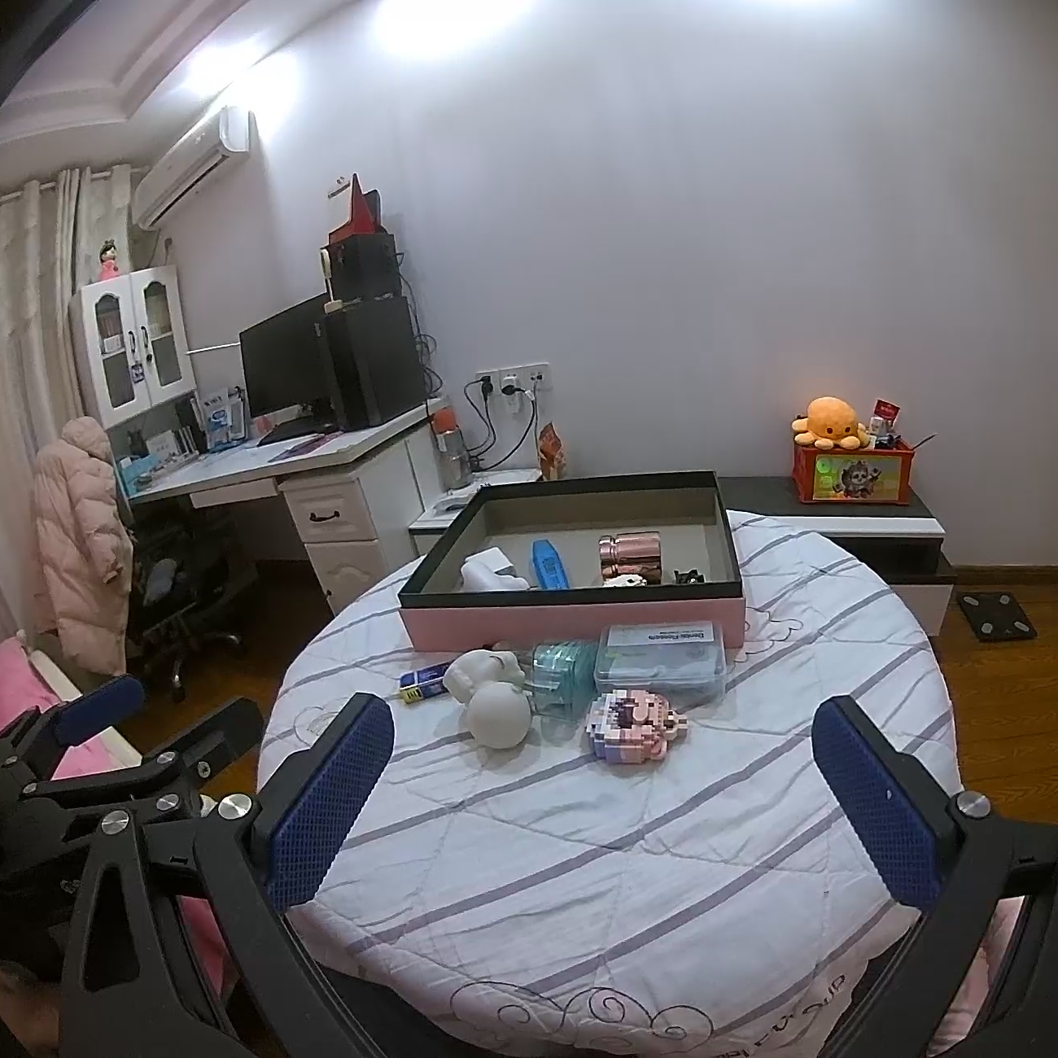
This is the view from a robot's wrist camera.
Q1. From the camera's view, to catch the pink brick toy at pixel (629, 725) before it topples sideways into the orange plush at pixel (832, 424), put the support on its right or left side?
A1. Right

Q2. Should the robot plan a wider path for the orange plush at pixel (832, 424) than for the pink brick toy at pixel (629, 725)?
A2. Yes

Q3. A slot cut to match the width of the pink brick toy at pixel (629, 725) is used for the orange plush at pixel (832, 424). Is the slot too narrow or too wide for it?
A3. Too narrow

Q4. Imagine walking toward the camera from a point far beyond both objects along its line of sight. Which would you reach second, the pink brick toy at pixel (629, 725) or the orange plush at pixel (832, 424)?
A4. The pink brick toy

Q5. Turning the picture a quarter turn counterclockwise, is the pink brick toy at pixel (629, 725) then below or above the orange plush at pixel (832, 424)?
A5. Below

